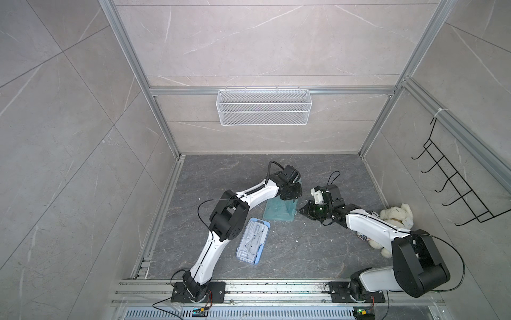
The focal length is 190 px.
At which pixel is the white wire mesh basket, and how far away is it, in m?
(276, 110), 0.901 m
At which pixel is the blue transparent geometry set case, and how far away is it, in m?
(250, 248), 0.843 m
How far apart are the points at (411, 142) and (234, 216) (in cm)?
87.5
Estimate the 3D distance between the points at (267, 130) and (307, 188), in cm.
40.6
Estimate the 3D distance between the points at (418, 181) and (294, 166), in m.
0.588
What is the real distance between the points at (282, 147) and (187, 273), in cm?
85.8
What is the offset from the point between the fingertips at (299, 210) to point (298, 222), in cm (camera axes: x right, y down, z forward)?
0.8, 6.5, 4.7
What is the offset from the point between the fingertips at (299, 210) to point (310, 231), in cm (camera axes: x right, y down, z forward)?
5.8, 9.9, 2.1
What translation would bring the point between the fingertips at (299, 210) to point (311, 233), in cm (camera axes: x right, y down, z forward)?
6.2, 10.8, 1.2
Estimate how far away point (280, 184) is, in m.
0.727
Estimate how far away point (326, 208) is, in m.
0.747
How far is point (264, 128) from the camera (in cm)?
112.7
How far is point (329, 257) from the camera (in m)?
0.842
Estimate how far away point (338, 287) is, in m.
0.755
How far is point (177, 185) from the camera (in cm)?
108.6
